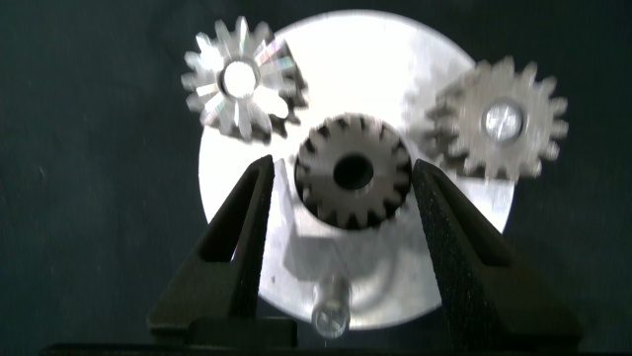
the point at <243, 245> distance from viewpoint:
3.2 inches.
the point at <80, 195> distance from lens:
6.1 inches.
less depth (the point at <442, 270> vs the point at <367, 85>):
The point at <442, 270>.
